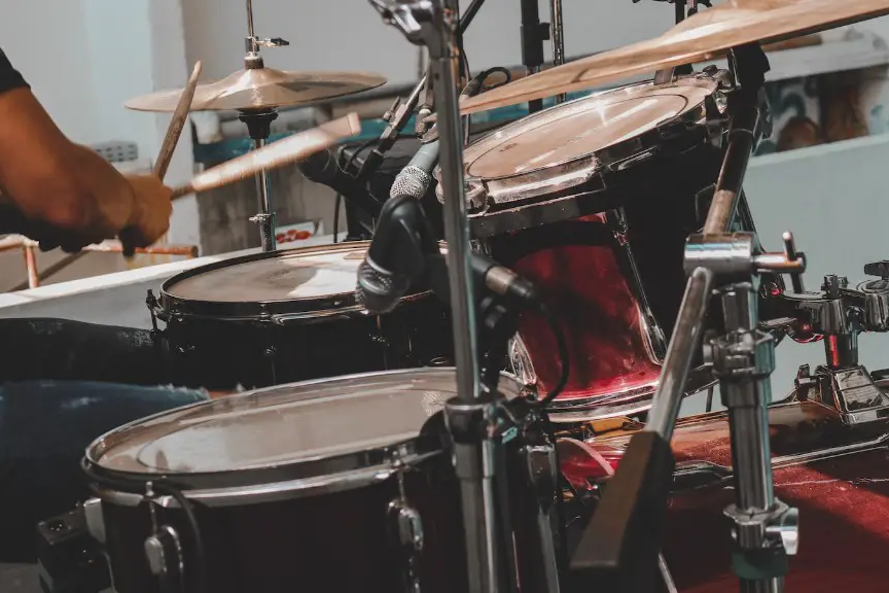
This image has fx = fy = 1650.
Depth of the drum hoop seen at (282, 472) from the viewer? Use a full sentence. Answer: The depth at the drum hoop seen at (282, 472) is 1.35 m.
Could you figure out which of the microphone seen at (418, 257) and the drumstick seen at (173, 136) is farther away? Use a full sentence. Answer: When the microphone seen at (418, 257) and the drumstick seen at (173, 136) are compared by camera distance, the farther is the drumstick.
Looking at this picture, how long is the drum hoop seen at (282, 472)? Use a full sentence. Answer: Based on the photo, the length of the drum hoop seen at (282, 472) is estimated at 0.36 m.
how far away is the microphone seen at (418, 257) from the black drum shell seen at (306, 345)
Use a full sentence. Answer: The microphone seen at (418, 257) lies at a distance from the black drum shell seen at (306, 345) of about 0.55 m.
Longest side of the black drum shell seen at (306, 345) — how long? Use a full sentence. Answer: The true length of the black drum shell seen at (306, 345), not its pixel size, is 0.32 m.
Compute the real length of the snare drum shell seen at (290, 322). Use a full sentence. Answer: At full length, the snare drum shell seen at (290, 322) measures close to 0.34 m.
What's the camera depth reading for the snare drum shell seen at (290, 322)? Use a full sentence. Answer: Seen from the camera, the snare drum shell seen at (290, 322) lies at a depth of 1.84 m.
